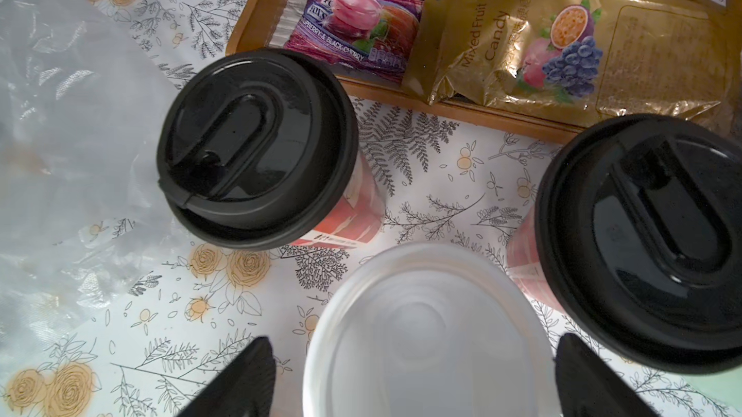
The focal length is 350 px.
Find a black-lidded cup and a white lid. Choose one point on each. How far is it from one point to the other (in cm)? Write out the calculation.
Black-lidded cup: pixel (655, 243), depth: about 11.6 cm
White lid: pixel (428, 377), depth: about 11.1 cm
Gap across the image: about 8.6 cm
Depth gap = 11.6 - 11.1 = 0.5 cm
Total distance = sqrt(gap across the image^2 + depth gap^2) = sqrt(8.6^2 + 0.5^2) = 8.6 cm
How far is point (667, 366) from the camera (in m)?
0.116
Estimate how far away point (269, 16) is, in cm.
37.0
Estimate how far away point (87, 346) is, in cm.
29.9
